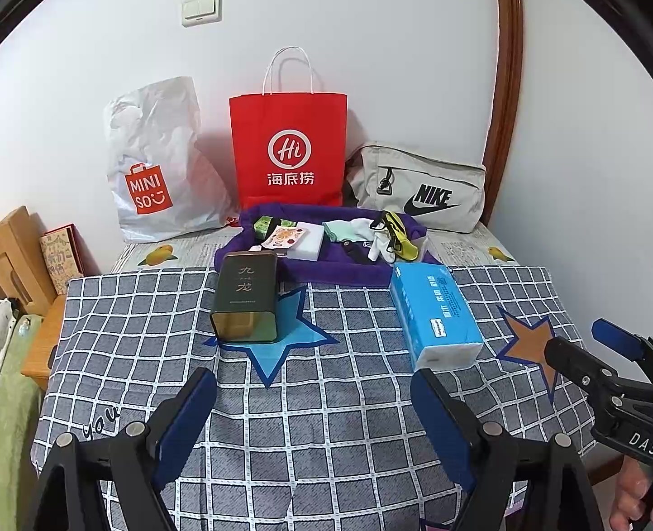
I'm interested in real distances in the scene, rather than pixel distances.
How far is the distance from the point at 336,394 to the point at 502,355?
0.25 metres

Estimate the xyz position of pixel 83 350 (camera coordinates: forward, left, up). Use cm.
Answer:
(28.2, 36.2, -11.5)

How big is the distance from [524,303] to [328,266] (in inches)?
15.12

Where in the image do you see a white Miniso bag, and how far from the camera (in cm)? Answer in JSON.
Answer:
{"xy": [155, 163], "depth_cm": 40.2}

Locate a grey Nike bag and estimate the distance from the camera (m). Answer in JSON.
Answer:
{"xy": [418, 190], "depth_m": 0.577}

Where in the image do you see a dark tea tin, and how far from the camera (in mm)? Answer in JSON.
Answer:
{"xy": [246, 297], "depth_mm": 321}

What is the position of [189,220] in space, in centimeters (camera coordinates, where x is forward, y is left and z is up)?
(50.4, 27.0, 9.6)

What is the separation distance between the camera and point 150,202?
0.44 metres

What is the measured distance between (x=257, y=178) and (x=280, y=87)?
0.775 ft

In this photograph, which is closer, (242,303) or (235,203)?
(242,303)

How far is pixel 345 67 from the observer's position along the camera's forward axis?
0.54 metres

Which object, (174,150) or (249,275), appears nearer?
(249,275)

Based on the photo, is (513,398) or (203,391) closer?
(203,391)

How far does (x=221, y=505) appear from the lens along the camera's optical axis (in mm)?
174

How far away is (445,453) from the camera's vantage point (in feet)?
0.22

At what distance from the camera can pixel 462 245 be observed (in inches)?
22.68

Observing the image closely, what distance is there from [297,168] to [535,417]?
602 mm

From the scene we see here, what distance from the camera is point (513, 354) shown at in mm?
333

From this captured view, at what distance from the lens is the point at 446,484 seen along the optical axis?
0.20 meters

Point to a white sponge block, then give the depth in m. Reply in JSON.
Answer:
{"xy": [307, 245], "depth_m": 0.461}

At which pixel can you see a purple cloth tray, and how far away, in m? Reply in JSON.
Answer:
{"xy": [318, 270], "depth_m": 0.426}

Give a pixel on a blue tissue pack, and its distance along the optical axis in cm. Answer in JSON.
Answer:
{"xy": [436, 319], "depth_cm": 31.4}

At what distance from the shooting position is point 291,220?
593 millimetres
